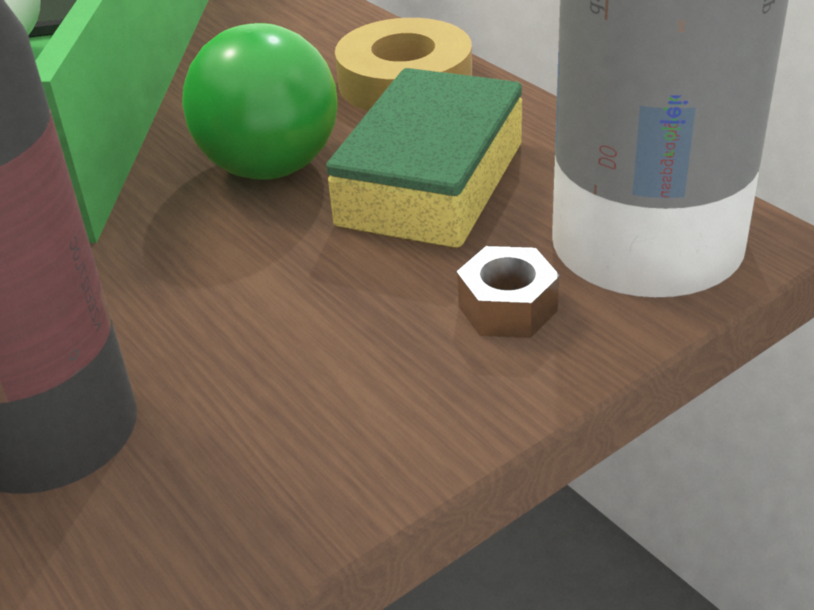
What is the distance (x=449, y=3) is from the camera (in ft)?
3.87

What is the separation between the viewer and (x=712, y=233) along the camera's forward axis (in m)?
0.40

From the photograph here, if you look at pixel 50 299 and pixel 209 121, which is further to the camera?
pixel 209 121

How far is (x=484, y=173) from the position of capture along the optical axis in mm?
450

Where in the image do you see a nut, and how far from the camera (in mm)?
(508, 306), 388 mm

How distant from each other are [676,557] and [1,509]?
1.06 metres

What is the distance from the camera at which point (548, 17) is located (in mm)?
1060

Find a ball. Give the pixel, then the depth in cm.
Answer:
[260, 101], 44.4 cm

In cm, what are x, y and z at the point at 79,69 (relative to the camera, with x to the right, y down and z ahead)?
(-13.2, -9.5, 44.2)

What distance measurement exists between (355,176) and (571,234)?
8.9 cm

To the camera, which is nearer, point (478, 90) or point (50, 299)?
point (50, 299)

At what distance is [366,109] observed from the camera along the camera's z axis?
53.4 cm

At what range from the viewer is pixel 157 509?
1.124 ft

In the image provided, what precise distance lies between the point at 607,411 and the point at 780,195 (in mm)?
616

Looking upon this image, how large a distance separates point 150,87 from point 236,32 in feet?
0.31

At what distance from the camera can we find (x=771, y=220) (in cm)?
44.4

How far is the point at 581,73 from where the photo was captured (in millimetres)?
372

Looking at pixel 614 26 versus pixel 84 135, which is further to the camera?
pixel 84 135

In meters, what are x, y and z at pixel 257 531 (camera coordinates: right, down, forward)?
(-0.045, 0.069, 0.334)
